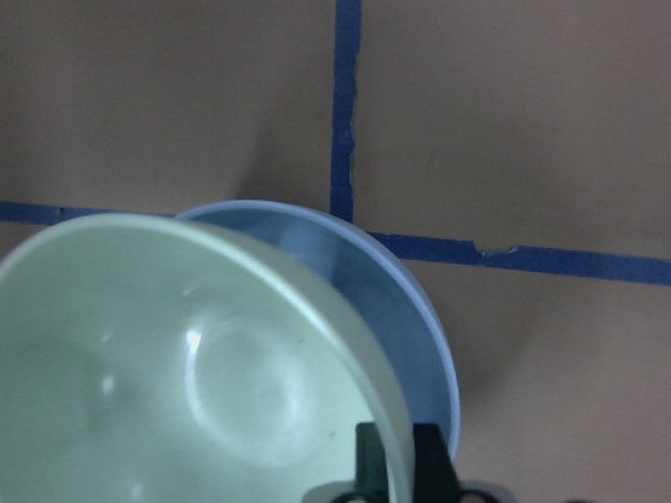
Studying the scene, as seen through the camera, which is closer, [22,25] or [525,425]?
[525,425]

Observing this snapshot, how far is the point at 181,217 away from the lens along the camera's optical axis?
0.817 feet

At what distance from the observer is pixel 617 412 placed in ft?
0.71

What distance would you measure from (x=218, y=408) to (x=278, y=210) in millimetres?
80

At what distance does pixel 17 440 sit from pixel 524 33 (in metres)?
0.22

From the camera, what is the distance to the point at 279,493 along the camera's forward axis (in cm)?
20.6

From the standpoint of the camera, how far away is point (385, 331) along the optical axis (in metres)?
0.23

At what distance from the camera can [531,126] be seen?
0.20m

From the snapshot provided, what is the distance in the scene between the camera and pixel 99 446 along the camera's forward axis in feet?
0.65

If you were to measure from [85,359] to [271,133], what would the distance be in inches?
4.34

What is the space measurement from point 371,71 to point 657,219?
0.12 metres

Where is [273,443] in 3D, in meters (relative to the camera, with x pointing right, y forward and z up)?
(-0.023, 0.211, -0.072)

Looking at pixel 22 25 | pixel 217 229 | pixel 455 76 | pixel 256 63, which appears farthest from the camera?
pixel 22 25

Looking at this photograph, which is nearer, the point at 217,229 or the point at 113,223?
the point at 113,223

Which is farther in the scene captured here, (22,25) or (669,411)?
(22,25)

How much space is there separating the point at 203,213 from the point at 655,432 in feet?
0.66

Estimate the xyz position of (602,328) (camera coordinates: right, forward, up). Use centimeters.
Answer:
(10.2, 21.0, -2.9)

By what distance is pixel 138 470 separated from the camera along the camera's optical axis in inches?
7.98

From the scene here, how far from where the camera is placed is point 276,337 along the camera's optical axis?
0.671ft

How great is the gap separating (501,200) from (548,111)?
0.04 m

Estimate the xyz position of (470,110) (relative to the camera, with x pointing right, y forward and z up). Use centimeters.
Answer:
(5.0, 20.6, 5.2)

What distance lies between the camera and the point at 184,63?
23.6 cm

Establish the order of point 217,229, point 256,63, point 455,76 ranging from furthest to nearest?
point 256,63
point 455,76
point 217,229
